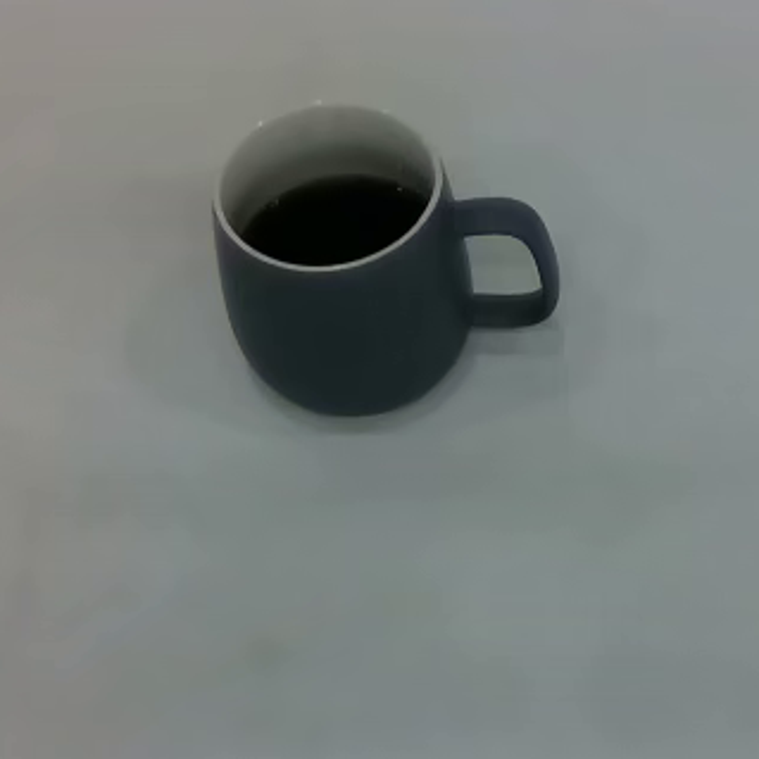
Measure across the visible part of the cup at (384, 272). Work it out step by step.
Physical size ~ 11.4 cm
Opposite edges: (286, 115), (447, 374)
Size in the image = sqrt((447 - 286)**2 + (374 - 115)**2) = 305 px
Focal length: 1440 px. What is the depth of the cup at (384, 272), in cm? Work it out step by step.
Distance from the camera = focal length * physical size / size in the image = 1440 * 11.4 / 305 = 53.8 cm
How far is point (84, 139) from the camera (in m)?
0.657
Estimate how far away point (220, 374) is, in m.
0.590
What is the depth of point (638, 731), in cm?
50.8
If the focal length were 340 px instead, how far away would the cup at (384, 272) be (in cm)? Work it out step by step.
Distance from the camera = focal length * physical size / size in the image = 340 * 11.4 / 305 = 12.7 cm
